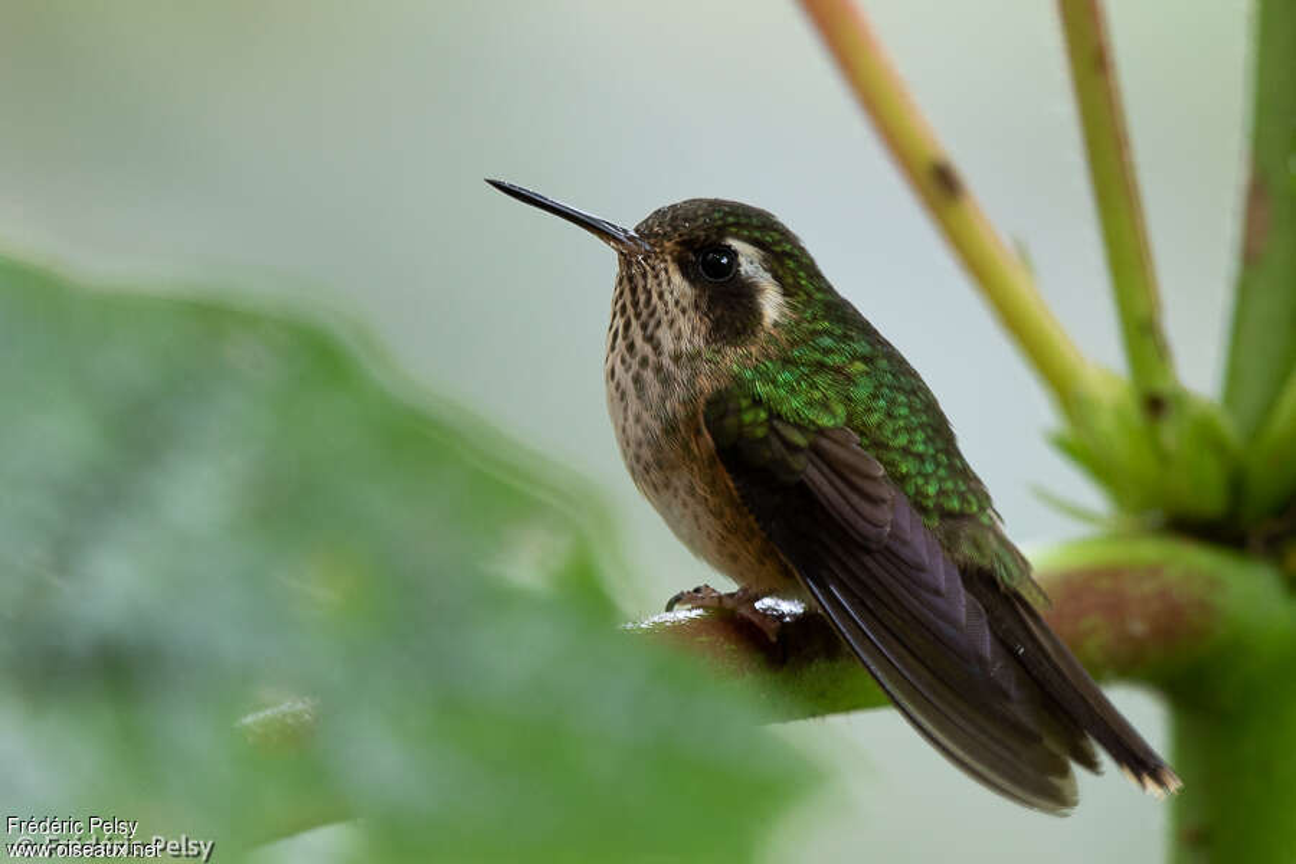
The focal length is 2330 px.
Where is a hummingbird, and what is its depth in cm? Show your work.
Location: (838, 491)
Opposite edges: (498, 180), (1149, 791)
Size in the image = √((1149 - 498)² + (791 - 180)²) = 893 px
Real size ≈ 8.0 cm
Distance from the camera = focal length · real size / size in the image = 2330 · 8.0 / 893 = 20.9 cm
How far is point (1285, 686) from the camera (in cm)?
19.8
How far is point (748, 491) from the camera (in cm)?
20.4
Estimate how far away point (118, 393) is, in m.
0.098
